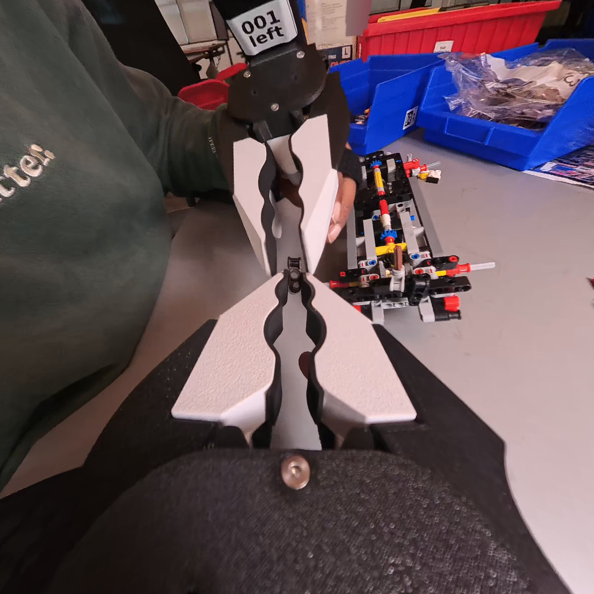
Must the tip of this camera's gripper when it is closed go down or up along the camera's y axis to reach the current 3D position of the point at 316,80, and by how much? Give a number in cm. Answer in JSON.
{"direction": "up", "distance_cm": 12.8}

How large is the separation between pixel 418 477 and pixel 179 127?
41.7 centimetres

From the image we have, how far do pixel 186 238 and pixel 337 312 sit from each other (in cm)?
29.6

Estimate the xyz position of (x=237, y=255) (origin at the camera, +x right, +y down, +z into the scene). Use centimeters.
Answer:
(-7.1, -5.0, 29.7)

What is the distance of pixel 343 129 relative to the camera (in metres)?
0.156

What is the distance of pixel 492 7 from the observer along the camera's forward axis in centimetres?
69.8

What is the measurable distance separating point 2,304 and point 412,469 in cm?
22.0

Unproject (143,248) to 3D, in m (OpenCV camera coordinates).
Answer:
(-0.164, -0.052, 0.266)

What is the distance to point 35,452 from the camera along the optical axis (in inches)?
6.76

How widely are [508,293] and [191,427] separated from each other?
26.5cm

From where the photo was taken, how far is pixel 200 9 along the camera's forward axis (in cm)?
456.9

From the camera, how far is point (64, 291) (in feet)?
0.586

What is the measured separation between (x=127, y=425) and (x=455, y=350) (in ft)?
0.676

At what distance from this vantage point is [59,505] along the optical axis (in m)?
0.134

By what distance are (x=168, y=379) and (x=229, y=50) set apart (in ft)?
17.722

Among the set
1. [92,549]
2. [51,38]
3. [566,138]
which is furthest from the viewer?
[566,138]

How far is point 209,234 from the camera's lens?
1.099 feet

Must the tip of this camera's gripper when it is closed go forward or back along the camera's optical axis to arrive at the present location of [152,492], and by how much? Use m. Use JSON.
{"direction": "back", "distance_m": 0.106}

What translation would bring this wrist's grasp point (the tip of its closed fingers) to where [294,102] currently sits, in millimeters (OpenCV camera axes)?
(-2, -115, 13)

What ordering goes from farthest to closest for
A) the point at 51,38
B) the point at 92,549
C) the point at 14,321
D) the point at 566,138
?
the point at 566,138, the point at 51,38, the point at 14,321, the point at 92,549

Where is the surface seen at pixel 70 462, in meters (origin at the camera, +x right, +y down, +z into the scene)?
(-0.151, 0.110, 0.166)

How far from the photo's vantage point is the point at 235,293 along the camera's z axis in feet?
0.836

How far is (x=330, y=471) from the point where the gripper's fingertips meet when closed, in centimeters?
11.4

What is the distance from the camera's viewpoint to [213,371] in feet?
0.246

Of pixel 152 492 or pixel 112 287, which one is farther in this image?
pixel 112 287

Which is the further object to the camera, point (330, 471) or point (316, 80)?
point (316, 80)

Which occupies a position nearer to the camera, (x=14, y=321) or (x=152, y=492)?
(x=152, y=492)
